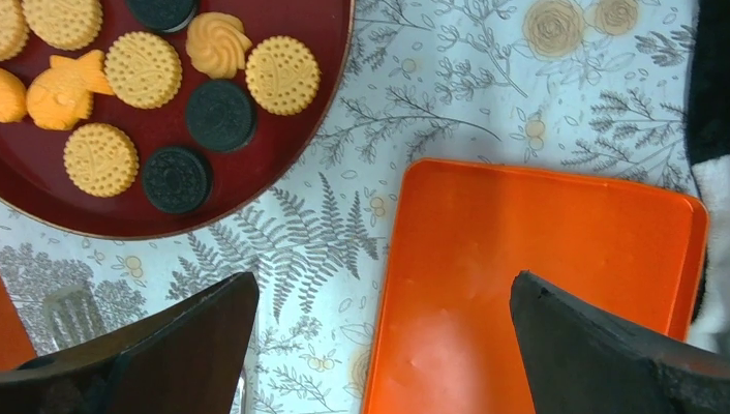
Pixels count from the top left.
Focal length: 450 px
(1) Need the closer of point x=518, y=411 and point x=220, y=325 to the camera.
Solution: Point x=220, y=325
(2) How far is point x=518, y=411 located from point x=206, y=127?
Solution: 29.3 centimeters
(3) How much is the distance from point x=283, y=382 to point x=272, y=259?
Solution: 9.2 centimeters
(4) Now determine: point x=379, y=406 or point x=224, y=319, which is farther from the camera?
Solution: Point x=379, y=406
